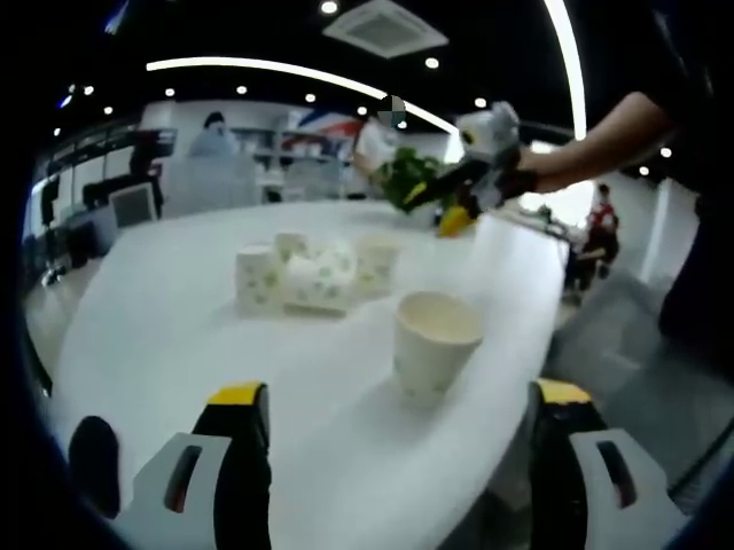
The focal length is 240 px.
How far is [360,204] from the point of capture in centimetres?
132.4

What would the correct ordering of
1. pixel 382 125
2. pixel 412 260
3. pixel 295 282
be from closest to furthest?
pixel 295 282
pixel 412 260
pixel 382 125

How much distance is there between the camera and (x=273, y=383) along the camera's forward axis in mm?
195

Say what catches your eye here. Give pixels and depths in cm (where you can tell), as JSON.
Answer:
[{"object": "round white bench", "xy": [172, 332]}, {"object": "single cream paper cup", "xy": [435, 344], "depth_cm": 15.6}, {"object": "green leafy plant", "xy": [401, 178], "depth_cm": 78.6}]

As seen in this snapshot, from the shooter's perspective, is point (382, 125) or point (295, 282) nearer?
point (295, 282)

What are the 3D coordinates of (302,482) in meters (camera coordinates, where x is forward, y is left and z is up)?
(0.117, 0.061, -0.139)

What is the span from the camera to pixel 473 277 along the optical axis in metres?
0.516

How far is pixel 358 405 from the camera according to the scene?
0.194 metres

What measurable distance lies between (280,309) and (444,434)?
24.3 centimetres

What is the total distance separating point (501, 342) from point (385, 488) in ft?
0.818

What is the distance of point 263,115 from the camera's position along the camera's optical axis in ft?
11.829

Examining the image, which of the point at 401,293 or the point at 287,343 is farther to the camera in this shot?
the point at 401,293

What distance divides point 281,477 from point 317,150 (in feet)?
18.365

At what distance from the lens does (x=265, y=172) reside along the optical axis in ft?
13.385

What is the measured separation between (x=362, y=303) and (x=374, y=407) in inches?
7.16

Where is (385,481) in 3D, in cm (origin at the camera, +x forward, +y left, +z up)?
(13.0, 0.3, -14.2)

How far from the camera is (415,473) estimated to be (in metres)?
0.138

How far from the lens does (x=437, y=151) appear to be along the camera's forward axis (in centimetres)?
504.7
